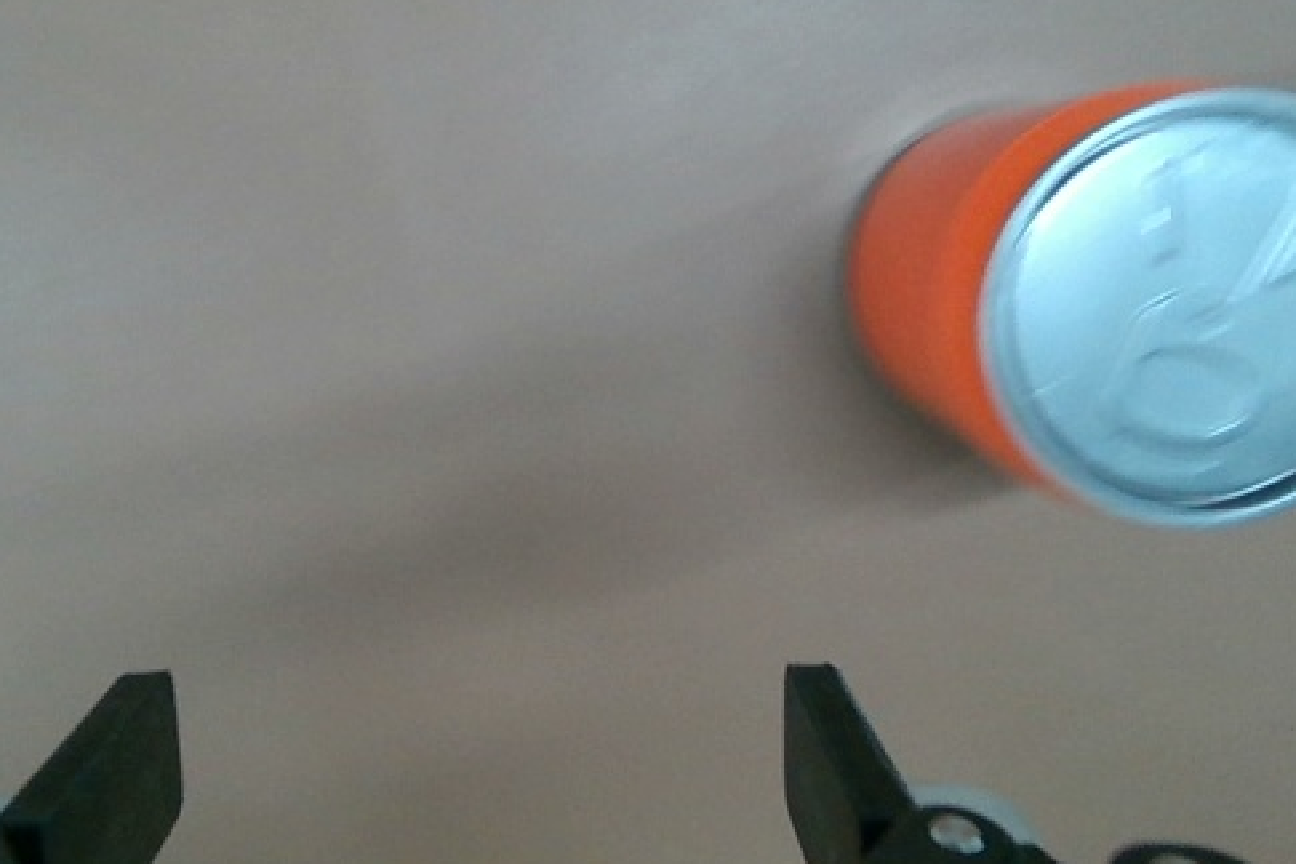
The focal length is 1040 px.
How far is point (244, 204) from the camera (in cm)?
61.4
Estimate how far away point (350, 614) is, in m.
0.645
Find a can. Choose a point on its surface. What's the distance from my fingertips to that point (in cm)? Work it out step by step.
Where the fingertips would meet: at (482, 683), depth ≈ 16.4 cm
Can: at (1134, 284), depth ≈ 38.6 cm
Forward = object depth - fingertip depth = 38.6 - 16.4 = 22.2 cm
Right of the fingertips ≈ 23.1 cm
Down from the fingertips ≈ -6.9 cm
Total distance = sqrt(forward^2 + right^2 + down^2) = sqrt(22.2^2 + 23.1^2 + (-6.9)^2) = 32.8 cm
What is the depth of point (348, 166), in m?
0.606
